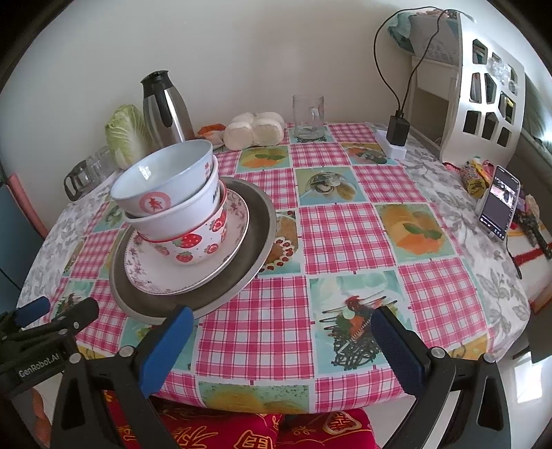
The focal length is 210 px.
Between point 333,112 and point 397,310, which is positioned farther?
point 333,112

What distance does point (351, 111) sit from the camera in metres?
0.625

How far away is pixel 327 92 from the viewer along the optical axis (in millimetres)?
588

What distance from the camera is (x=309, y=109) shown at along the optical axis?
1.519ft

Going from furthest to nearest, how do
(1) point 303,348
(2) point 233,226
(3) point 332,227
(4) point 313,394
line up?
1. (3) point 332,227
2. (2) point 233,226
3. (1) point 303,348
4. (4) point 313,394

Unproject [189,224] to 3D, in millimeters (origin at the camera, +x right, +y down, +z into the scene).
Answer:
(-79, -1, 183)

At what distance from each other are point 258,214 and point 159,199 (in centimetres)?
12.7

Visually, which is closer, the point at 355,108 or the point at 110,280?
the point at 110,280

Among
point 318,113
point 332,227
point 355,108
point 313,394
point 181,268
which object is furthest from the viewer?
point 355,108

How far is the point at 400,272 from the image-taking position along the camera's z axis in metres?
0.236

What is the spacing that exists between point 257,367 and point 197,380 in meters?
0.068

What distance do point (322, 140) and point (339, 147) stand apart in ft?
0.200

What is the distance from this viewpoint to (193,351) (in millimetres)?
190

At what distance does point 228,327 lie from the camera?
0.696 ft

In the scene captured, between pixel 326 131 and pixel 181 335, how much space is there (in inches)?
23.80

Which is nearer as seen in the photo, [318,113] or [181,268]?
[181,268]

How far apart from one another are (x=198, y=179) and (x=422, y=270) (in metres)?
0.285

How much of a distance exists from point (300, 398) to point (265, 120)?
527 millimetres

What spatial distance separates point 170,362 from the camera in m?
0.069

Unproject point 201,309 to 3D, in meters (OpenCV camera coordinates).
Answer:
(-0.066, 0.073, 0.168)

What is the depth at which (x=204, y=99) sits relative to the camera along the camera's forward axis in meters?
0.594

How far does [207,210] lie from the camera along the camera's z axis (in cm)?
19.1

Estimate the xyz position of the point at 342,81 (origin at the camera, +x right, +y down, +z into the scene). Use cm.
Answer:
(21.2, -47.1, 55.8)
